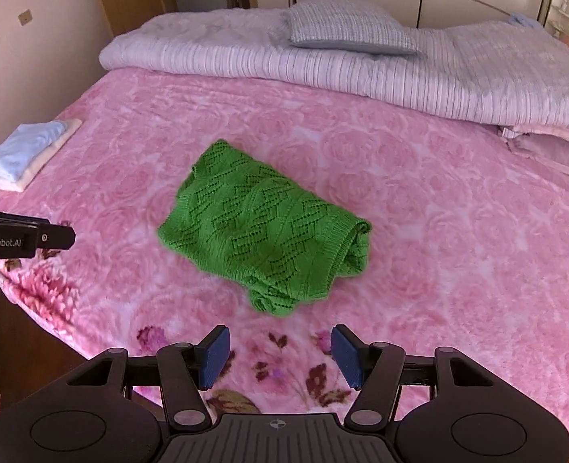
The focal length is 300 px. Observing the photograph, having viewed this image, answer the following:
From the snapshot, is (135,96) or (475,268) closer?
(475,268)

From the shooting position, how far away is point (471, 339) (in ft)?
1.280

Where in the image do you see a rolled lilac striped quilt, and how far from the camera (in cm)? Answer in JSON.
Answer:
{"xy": [358, 68], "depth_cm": 71.2}

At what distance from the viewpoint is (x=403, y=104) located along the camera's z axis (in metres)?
0.723

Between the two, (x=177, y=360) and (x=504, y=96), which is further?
(x=504, y=96)

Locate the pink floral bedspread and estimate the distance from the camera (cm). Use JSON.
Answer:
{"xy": [458, 230], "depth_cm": 52.0}

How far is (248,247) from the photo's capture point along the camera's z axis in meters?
0.454

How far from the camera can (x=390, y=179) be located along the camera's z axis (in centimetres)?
60.1

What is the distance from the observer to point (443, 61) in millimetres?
731

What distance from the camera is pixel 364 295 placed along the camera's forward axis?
0.453 m

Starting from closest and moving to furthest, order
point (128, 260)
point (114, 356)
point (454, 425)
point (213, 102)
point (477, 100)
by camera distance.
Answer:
point (454, 425) → point (114, 356) → point (128, 260) → point (477, 100) → point (213, 102)

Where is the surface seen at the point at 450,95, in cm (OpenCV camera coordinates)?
(42.7, -36.0, 63.5)

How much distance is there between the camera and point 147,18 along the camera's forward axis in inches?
65.73

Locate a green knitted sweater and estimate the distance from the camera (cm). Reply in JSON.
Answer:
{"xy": [266, 237], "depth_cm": 46.5}

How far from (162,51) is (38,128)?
0.517 metres

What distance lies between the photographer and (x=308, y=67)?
2.465 feet

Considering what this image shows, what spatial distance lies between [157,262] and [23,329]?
135.6 centimetres

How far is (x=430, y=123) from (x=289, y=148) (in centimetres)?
39.7

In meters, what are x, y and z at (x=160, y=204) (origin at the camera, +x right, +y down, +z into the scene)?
(-0.257, -0.059, 0.590)

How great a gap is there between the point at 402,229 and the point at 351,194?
0.123 metres
